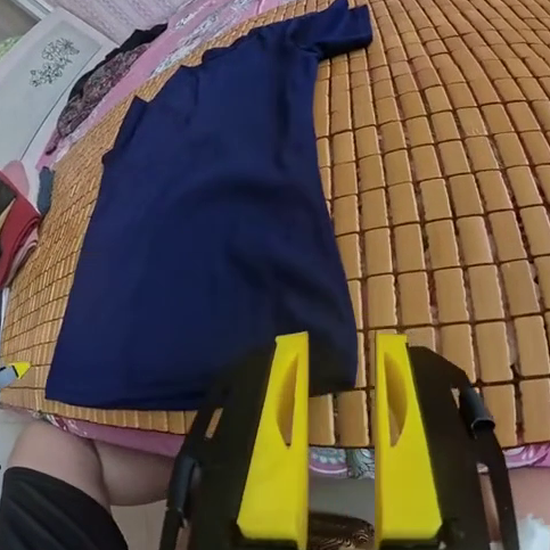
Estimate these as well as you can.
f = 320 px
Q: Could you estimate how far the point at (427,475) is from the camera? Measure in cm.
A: 5.5
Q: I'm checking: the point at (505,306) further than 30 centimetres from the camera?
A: no
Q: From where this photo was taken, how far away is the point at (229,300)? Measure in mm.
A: 311
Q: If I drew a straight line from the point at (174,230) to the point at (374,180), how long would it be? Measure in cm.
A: 24.6
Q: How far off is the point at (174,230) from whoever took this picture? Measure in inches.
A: 15.8
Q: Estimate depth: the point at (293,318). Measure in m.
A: 0.265
